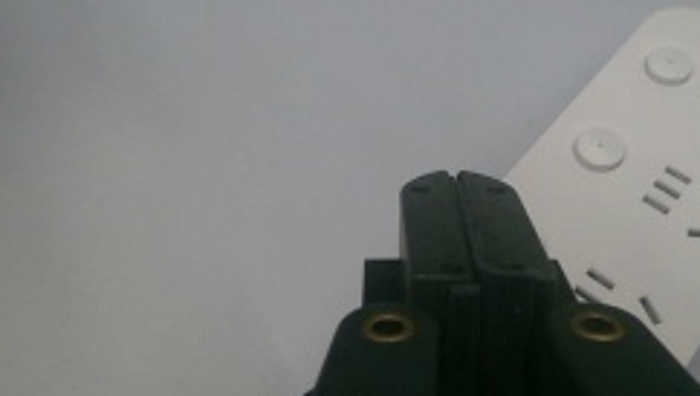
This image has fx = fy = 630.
### Check if the spot at 585,200 is closer to camera than the spot at 308,250. (Y/N)
Y

### Work out how far the spot at 478,79 is from the camera's viewpoint.
around 24.6 cm

### Compare the depth of the spot at 282,145 and the spot at 302,293; which is closer to the camera?
the spot at 302,293

### how far is it the spot at 282,145 to the spot at 585,200
around 11.3 cm

### Estimate how far from the lens the spot at 70,166 is.
around 24.3 cm

### Please tell me the depth of the spot at 99,93 as seen from the camera.
around 26.1 cm

